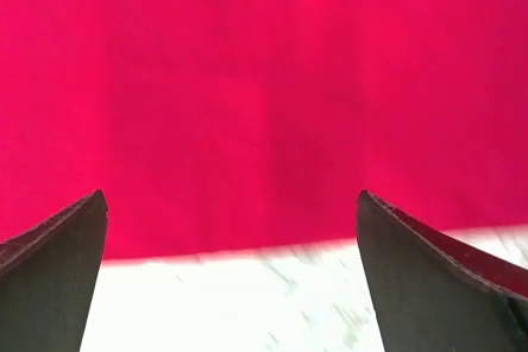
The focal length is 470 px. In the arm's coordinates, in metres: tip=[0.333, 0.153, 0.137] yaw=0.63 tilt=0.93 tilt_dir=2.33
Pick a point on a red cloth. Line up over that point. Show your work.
Red cloth: pixel (231, 42)
Spot straight below the gripper: (266, 189)
Error right in the picture ≈ -0.019 m
Error up in the picture ≈ 0.084 m
Picture right, in the arm's axes = (cos(yaw), sin(yaw)) = (cos(0.63), sin(0.63)) = (0.808, 0.589)
Picture up, in the arm's axes = (-sin(yaw), cos(yaw)) = (-0.589, 0.808)
Move = error right × picture right + error up × picture up = -0.019 × (0.808, 0.589) + 0.084 × (-0.589, 0.808) = (-0.065, 0.057) m
Target = tip + move = (0.333, 0.153) + (-0.065, 0.057) = (0.268, 0.210) m
Length of the move = √((-0.065)² + 0.057²) = 0.086 m
Lined up already (within 0.02 m)? 0.086 ≥ 0.02, so no
